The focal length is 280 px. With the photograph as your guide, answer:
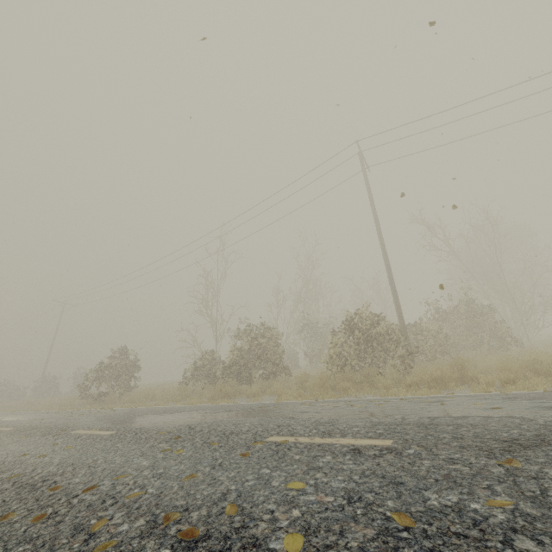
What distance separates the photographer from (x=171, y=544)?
1.63 m

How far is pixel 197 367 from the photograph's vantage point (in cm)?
1495

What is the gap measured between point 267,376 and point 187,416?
7235 mm

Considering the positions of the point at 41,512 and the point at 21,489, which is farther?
the point at 21,489

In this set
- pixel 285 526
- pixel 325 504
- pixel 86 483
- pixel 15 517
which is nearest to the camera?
pixel 285 526

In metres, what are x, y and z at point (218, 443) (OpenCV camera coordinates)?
(-0.73, 2.15, 3.53)

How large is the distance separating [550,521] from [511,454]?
937 millimetres

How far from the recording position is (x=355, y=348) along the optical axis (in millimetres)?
10539

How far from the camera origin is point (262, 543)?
4.99 ft

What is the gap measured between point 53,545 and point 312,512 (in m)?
1.70

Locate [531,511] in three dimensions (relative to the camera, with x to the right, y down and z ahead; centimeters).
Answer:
(138, 126, 149)

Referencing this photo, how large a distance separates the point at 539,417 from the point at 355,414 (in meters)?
2.16

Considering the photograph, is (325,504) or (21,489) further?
(21,489)

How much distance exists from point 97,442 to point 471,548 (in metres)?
5.25

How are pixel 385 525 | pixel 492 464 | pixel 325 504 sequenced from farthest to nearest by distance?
pixel 492 464 → pixel 325 504 → pixel 385 525

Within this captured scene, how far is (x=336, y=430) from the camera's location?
11.4 ft

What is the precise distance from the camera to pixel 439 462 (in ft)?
7.20

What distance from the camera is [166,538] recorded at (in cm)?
169

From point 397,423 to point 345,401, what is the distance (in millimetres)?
2709

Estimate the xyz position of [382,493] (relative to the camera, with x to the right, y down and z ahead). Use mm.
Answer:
(714, 1459, 1850)

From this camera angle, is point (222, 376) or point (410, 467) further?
point (222, 376)

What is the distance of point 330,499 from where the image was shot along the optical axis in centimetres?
186

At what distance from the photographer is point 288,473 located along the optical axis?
7.72 ft
